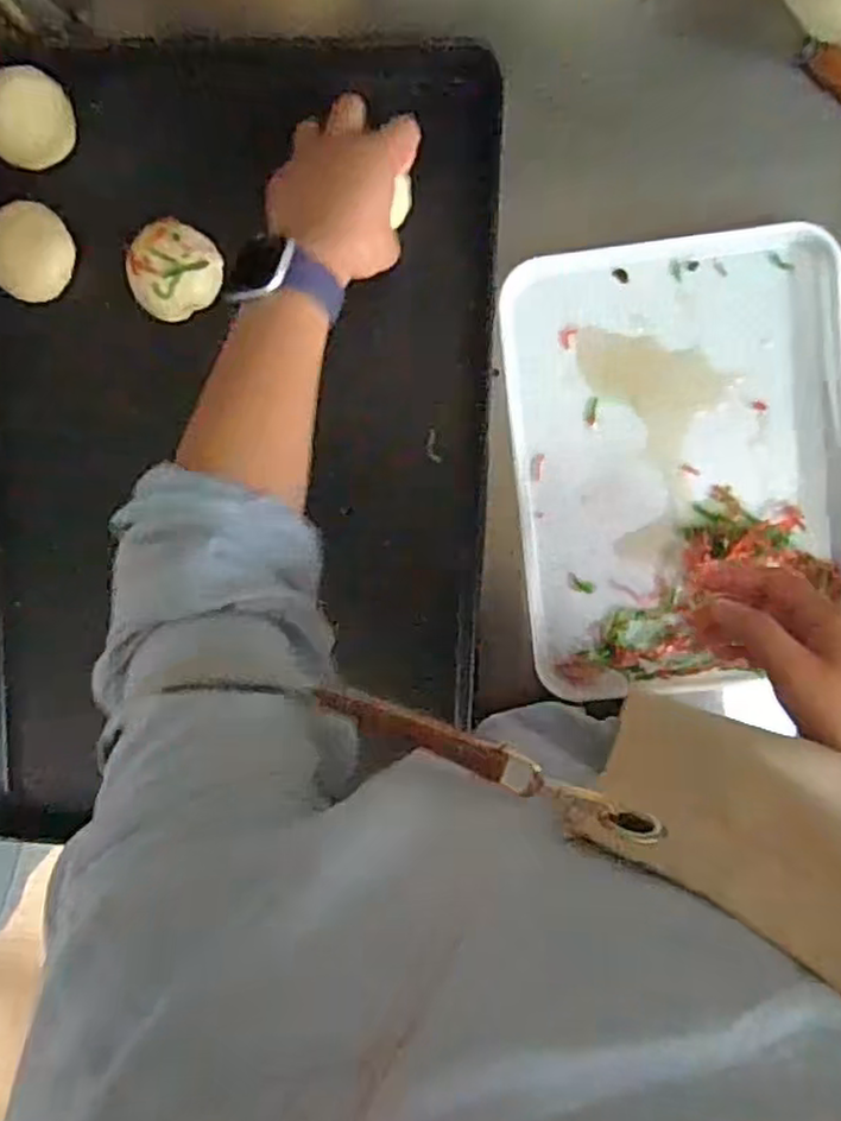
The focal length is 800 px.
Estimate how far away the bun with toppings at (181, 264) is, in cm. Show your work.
Edge pixels: (174, 218), (174, 323)
Real span ≈ 7.6 cm
Apparent span = 323 − 218 = 105 px
Distance from the camera = focal length × real span ÷ apparent span = 800 × 7.6 ÷ 105 = 57.9 cm
